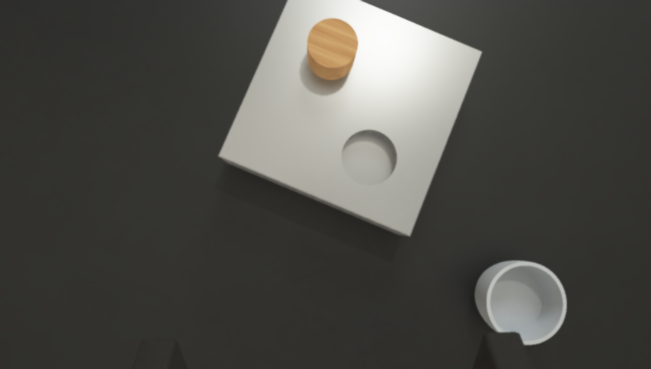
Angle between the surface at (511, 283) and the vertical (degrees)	90 deg
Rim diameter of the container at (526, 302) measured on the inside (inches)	1.4 inches
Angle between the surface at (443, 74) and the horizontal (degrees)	0 deg
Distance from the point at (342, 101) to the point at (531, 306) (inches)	5.5 inches
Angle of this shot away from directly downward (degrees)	5 deg
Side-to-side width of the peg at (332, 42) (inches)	0.9 inches
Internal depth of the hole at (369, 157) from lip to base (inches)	0.3 inches
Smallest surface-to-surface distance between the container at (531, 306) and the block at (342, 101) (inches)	1.8 inches
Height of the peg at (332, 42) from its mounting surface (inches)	0.6 inches
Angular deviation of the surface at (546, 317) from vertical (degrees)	5 deg
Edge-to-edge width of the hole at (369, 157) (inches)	1.0 inches
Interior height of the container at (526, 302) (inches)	0.6 inches
